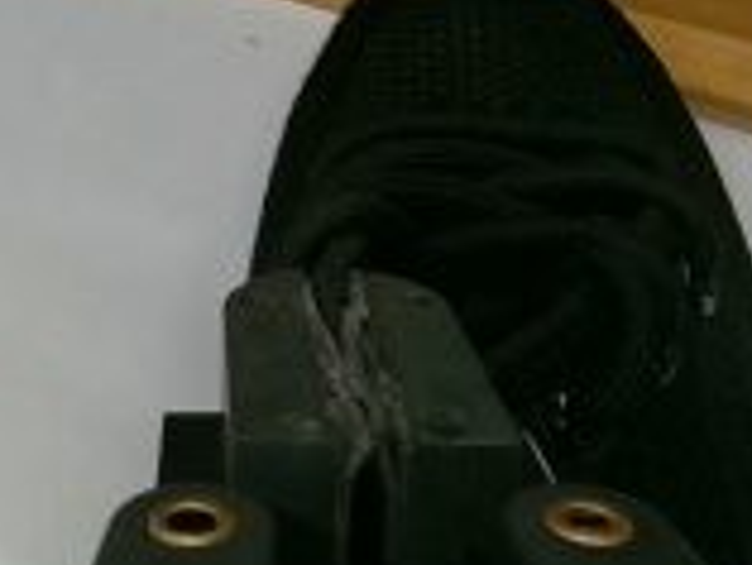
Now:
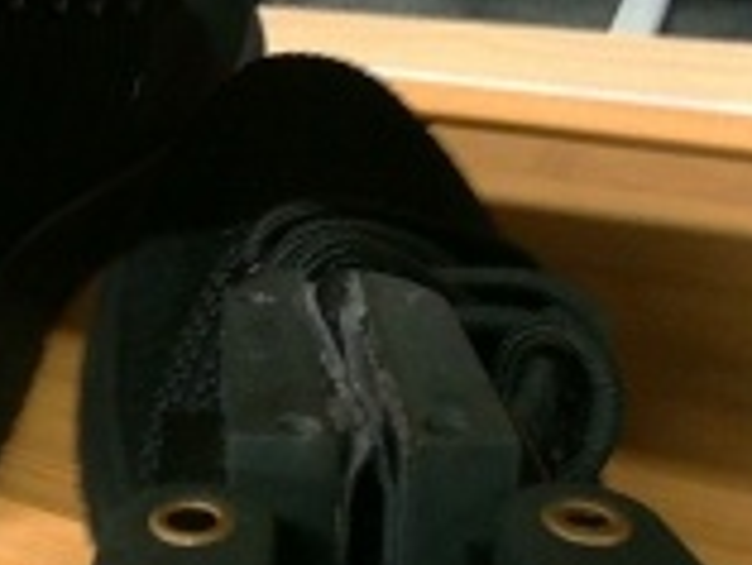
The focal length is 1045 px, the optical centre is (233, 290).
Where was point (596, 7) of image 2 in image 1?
out of view
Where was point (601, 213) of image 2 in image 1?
out of view
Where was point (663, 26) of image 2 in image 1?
out of view
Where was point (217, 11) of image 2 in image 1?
out of view
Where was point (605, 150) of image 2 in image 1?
out of view
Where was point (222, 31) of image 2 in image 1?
out of view
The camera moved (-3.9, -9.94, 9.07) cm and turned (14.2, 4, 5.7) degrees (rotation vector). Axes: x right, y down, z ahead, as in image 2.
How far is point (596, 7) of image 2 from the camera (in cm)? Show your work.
In image 1: out of view, so can't triangulate
Estimated depth ≈ 156.0 cm
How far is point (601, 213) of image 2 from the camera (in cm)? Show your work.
In image 1: out of view, so can't triangulate
Estimated depth ≈ 31.7 cm
